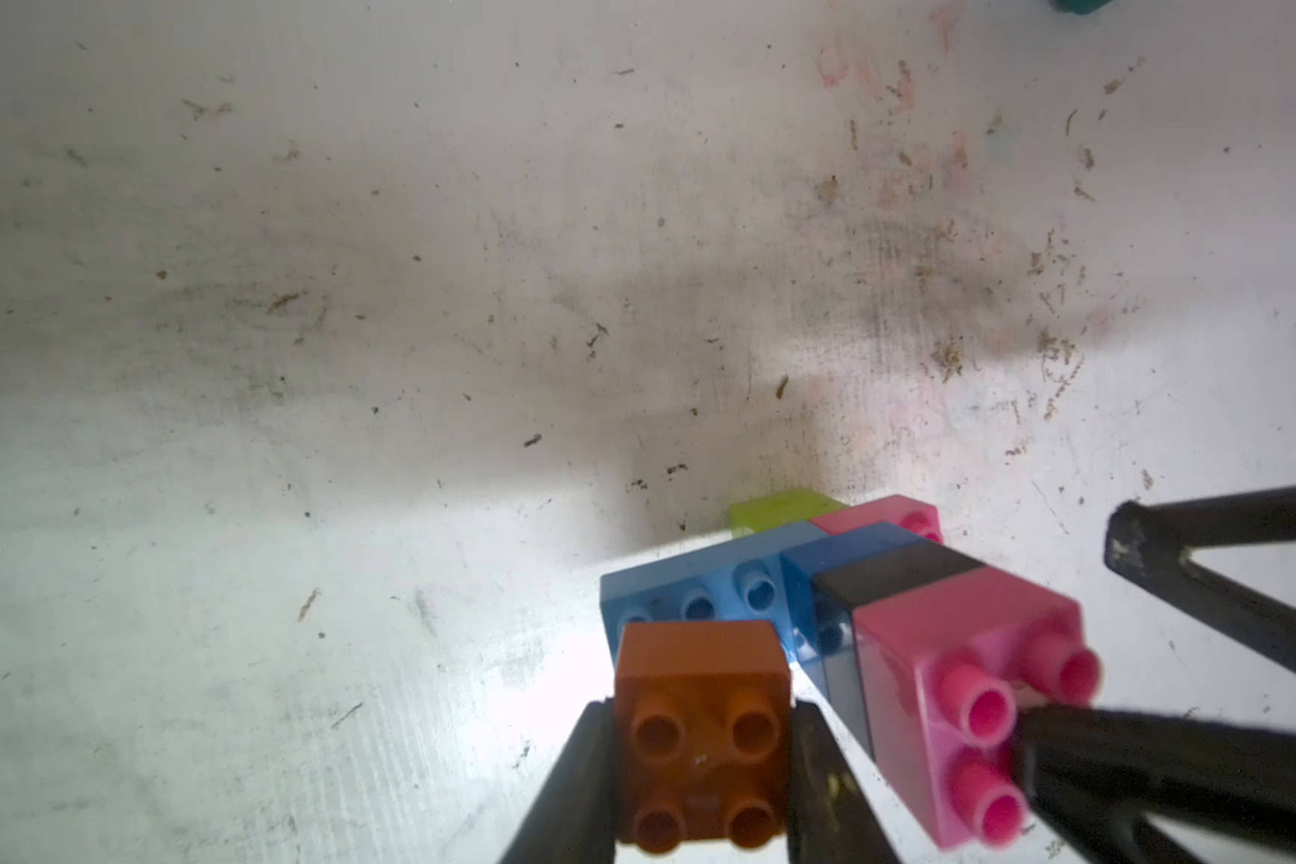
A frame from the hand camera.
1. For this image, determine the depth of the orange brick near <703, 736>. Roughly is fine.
9 cm.
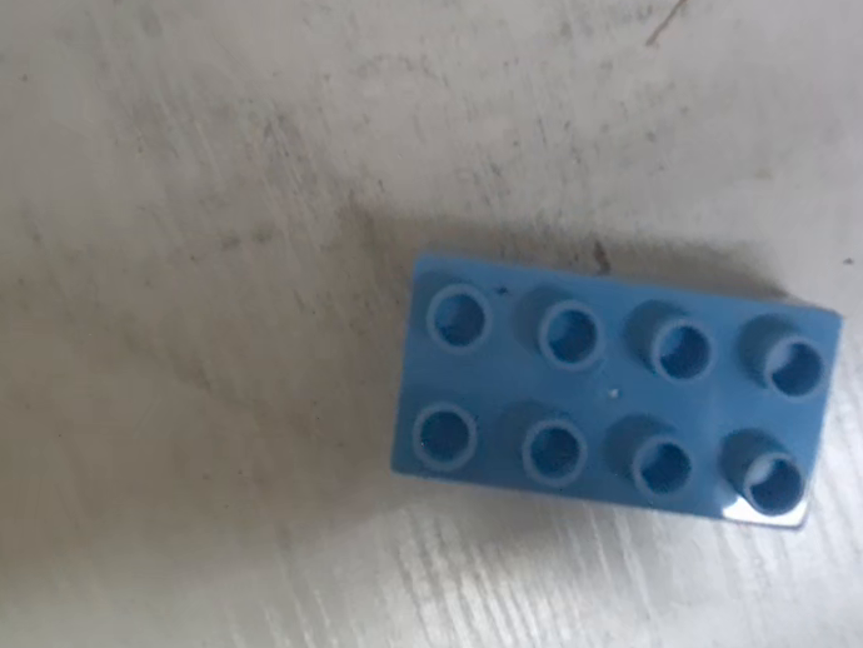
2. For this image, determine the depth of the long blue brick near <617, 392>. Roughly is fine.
12 cm.
